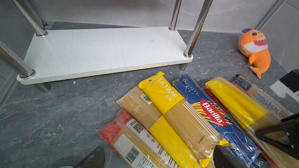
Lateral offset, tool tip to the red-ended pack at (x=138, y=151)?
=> Left 1.8 in.
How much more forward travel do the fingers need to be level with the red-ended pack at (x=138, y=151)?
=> 4.3 in.
